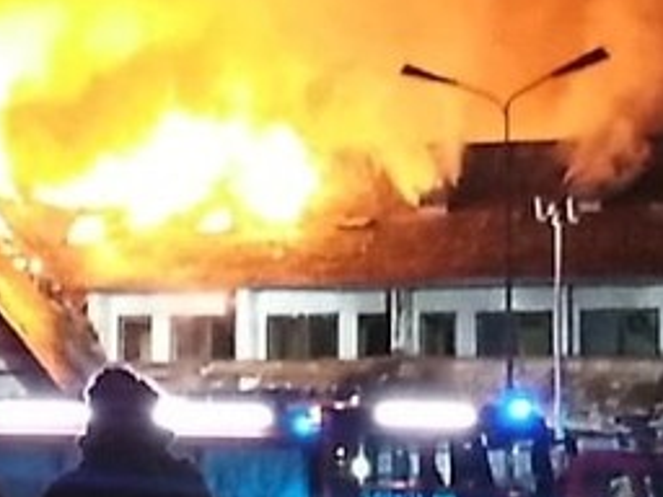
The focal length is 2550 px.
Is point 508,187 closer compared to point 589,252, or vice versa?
point 508,187

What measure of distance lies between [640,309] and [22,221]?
12.1 meters

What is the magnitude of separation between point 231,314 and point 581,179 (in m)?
7.67

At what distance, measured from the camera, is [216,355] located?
1921 inches

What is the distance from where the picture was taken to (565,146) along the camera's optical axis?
51.0 m

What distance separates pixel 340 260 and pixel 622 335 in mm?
5642

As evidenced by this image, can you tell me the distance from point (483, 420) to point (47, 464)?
3709 millimetres

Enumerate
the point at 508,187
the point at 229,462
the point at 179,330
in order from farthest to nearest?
the point at 179,330 → the point at 508,187 → the point at 229,462

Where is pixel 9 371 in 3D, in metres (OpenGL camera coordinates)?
(-5.04, -1.93, -39.73)

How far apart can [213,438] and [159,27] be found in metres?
25.4

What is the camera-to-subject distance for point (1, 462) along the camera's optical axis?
68.6ft

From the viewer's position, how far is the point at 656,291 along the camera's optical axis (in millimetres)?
48815

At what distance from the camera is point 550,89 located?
5034cm

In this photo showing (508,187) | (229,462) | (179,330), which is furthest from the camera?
(179,330)

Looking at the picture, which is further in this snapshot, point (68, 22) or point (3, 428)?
point (68, 22)

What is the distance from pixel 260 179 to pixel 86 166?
3673mm

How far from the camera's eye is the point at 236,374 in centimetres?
4412

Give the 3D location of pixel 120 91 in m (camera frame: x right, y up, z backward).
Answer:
(-3.68, 2.74, -44.48)

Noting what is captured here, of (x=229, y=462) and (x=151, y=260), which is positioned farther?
(x=151, y=260)

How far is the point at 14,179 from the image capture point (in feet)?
147

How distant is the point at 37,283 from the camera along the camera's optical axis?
41.8m

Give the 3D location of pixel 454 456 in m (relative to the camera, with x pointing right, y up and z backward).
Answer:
(1.03, -1.75, -21.59)

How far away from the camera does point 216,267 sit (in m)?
47.0
